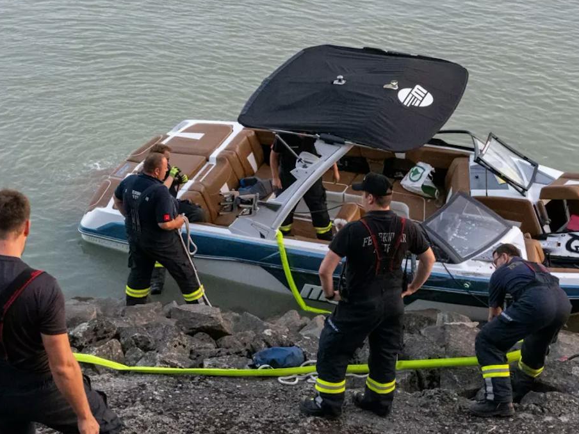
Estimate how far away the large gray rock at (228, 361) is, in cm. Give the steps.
Edge pixels: (202, 361), (250, 361)
Real size ~ 38.9 cm
Size in pixels = 250 - 202 = 48 px
Focal length ~ 910 px
Depth = focal length * real size / size in pixels = 910 * 38.9 / 48 = 737.5 cm
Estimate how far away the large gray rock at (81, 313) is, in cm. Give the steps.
Edge pixels: (65, 313), (97, 313)
Real size ~ 29.2 cm
Size in pixels = 97 - 65 = 32 px
Depth = focal length * real size / size in pixels = 910 * 29.2 / 32 = 830.4 cm
